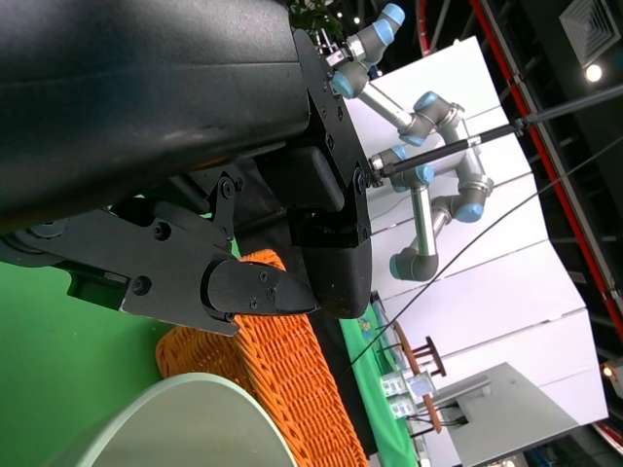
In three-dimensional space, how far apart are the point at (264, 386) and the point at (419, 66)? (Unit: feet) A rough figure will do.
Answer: Roughly 7 ft
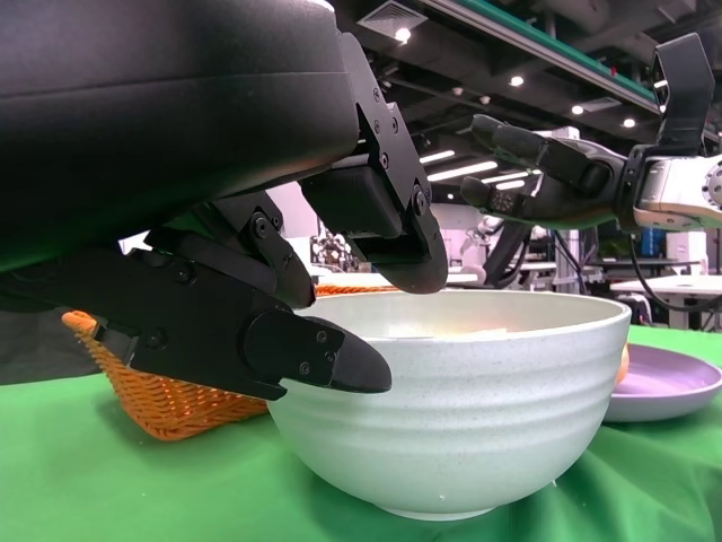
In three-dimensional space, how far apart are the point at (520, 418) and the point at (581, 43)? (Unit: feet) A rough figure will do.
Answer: Roughly 19 ft
